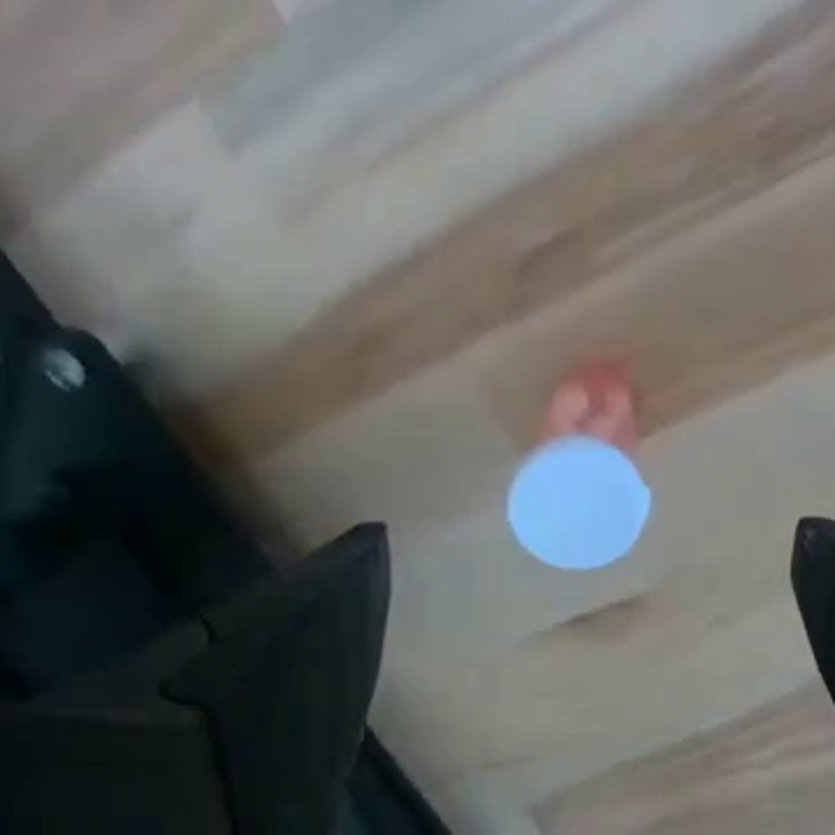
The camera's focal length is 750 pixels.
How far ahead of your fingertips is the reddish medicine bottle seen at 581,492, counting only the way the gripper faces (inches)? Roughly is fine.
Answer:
About 1 in.
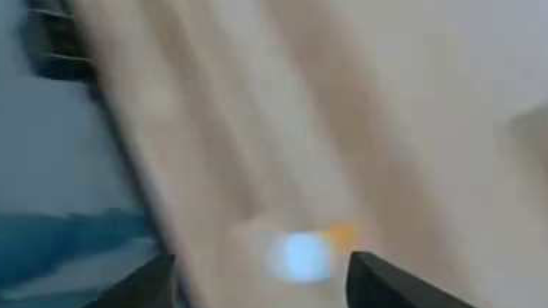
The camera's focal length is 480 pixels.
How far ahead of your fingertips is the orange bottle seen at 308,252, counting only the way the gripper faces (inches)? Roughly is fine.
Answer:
About 5 in.
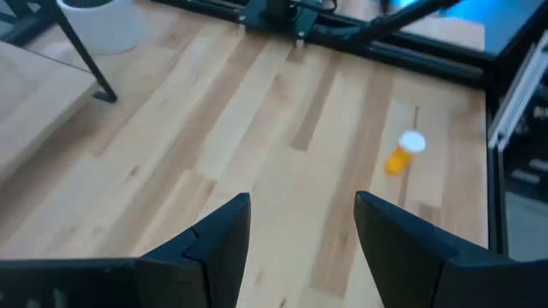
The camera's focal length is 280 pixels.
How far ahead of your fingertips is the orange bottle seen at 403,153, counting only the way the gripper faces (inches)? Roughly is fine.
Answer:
About 8 in.
